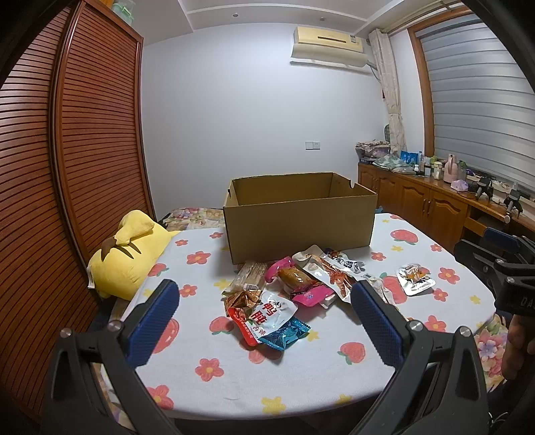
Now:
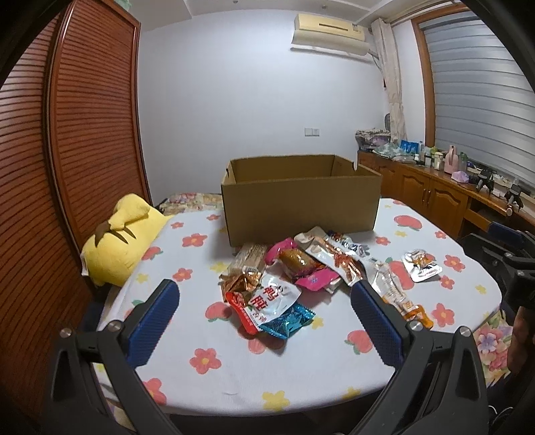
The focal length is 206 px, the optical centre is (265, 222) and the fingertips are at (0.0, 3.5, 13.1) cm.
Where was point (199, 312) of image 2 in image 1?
[203, 326]
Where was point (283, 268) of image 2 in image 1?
[282, 285]
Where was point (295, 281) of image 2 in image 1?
[293, 297]
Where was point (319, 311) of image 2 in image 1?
[315, 325]
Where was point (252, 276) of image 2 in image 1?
[253, 293]
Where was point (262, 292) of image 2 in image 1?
[261, 308]
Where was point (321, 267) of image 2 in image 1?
[317, 283]
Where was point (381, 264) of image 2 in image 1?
[375, 280]
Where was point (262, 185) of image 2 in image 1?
[262, 207]
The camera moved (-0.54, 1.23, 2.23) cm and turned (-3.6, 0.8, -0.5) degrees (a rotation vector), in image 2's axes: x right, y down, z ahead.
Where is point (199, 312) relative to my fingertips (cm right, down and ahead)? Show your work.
In image 1: (203, 326)
Lens distortion: too large to triangulate
Depth ≈ 24.4 cm
Right of the camera ≈ -8.9 cm
Down from the camera ≈ 12.0 cm
Offset = (right, down, depth) − fingertips = (-8.9, 12.0, 24.4) − (0.0, 3.5, 13.1) = (-8.9, 8.5, 11.3) cm
If I closed now, would that point be between the fingertips? no
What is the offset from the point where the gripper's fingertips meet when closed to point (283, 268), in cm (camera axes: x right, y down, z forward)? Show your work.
In image 1: (282, 285)
Lens distortion: small
Corrected for the turn = (282, 285) rotated by (3.6, -0.8, 0.5) degrees = (278, 271)
Shift in x = 278 − 283 = -5 px, too small to triangulate
Depth ≈ 30.7 cm
Right of the camera ≈ 2.7 cm
Down from the camera ≈ 7.1 cm
Offset = (right, down, depth) − fingertips = (2.7, 7.1, 30.7) − (0.0, 3.5, 13.1) = (2.7, 3.6, 17.6) cm
If I closed now, would that point be between the fingertips? no
